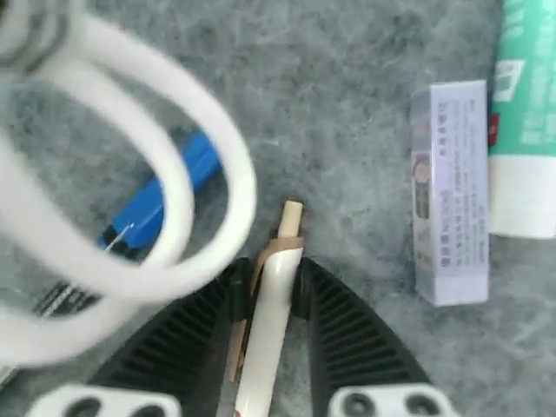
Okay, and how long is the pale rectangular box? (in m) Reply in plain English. It's about 0.07 m long.
